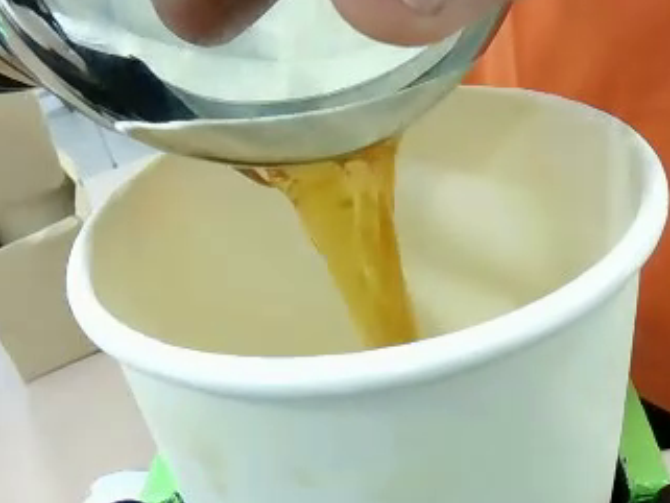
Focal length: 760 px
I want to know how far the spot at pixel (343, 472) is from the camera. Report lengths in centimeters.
The camera is 7.6 centimeters from the spot at pixel (343, 472).
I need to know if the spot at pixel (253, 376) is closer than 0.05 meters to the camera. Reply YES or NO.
NO
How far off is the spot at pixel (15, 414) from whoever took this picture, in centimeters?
Somewhere near 43.9 centimeters.
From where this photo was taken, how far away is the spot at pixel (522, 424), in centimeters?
Around 7.6 centimeters.
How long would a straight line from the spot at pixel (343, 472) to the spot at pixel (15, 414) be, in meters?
Around 0.421 meters.
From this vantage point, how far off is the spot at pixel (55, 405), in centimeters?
It's 43.8 centimeters away.
